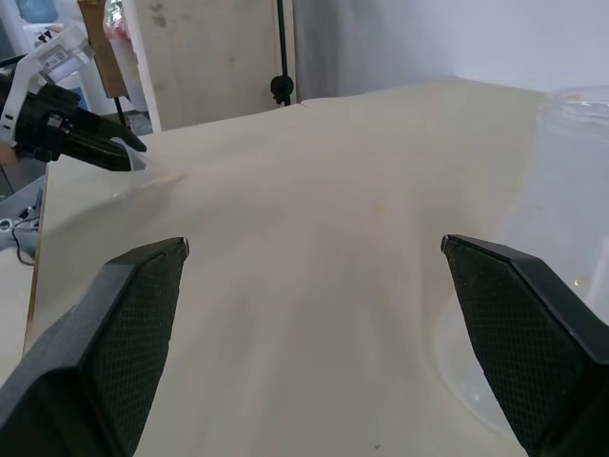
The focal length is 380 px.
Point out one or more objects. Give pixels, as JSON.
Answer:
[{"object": "bottle", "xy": [571, 239]}]

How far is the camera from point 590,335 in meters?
0.06

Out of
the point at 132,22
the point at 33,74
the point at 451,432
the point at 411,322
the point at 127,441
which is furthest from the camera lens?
the point at 132,22

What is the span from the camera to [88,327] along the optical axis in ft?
0.19

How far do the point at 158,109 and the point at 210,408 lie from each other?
0.83 m

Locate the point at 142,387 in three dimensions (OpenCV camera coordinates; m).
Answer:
(-0.030, 0.030, 0.070)

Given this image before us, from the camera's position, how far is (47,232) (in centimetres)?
32.7

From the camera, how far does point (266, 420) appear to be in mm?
160

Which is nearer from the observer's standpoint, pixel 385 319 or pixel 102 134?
pixel 385 319

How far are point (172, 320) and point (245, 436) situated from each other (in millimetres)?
90

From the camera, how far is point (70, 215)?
0.35 meters

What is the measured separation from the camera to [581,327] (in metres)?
0.06

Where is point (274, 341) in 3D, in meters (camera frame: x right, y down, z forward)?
(-0.014, 0.061, 0.202)

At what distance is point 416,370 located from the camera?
0.586ft

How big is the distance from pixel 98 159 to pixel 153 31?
1.911ft

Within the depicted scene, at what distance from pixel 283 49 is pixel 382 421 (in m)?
0.95

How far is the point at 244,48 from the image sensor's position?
90.3 cm

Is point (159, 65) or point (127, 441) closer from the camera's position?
point (127, 441)
